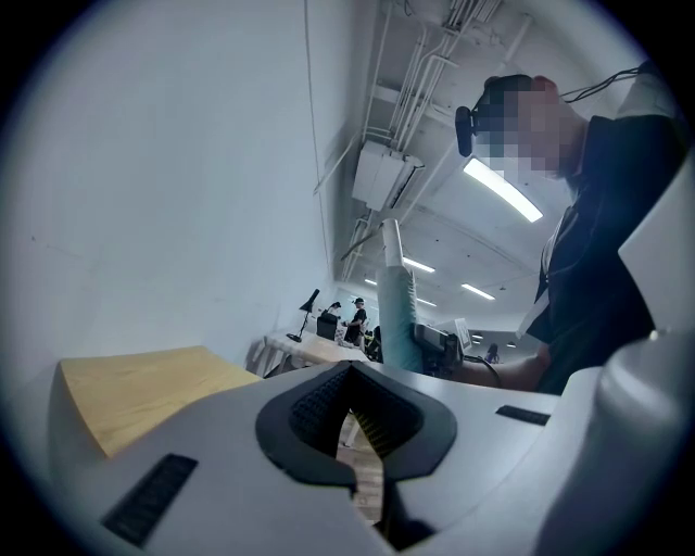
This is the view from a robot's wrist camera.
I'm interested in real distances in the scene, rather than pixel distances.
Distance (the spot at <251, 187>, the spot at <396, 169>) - 1.687 m
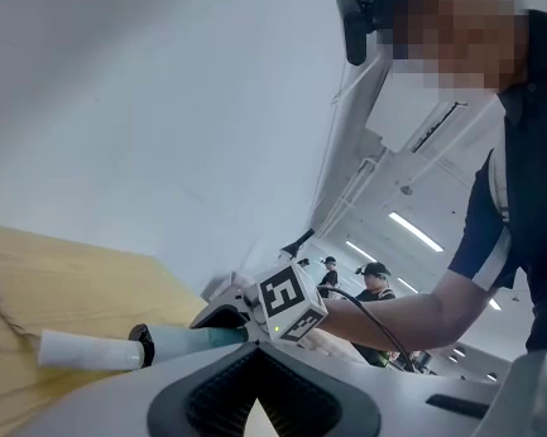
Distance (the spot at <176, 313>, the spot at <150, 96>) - 0.431 m
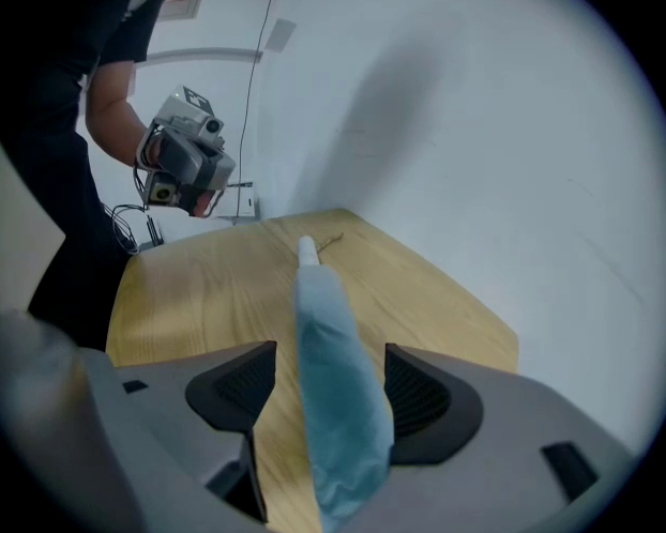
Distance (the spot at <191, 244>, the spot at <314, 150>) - 0.561 m
